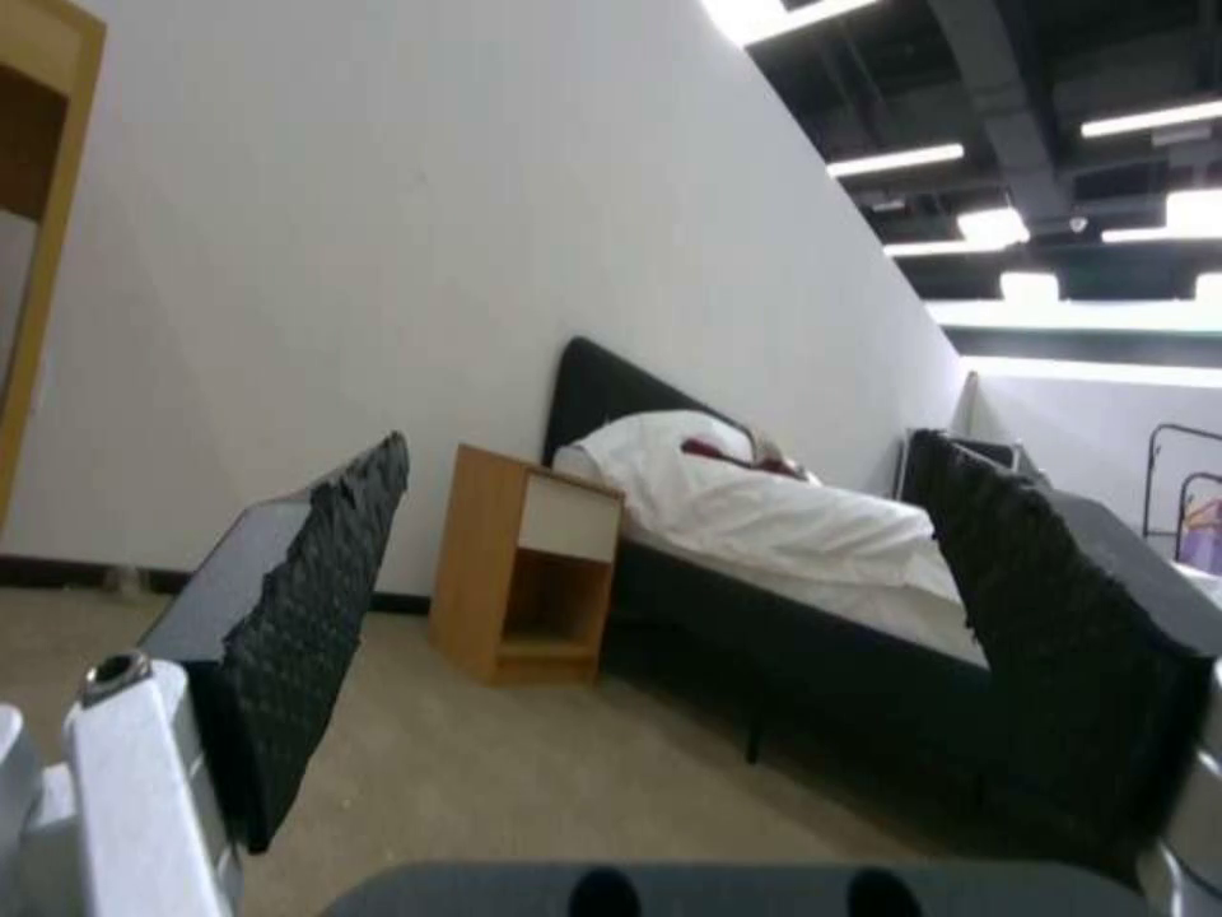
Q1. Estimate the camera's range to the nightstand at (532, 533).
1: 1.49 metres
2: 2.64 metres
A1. 1

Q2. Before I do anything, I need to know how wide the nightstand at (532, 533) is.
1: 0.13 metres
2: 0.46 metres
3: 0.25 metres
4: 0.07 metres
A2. 2

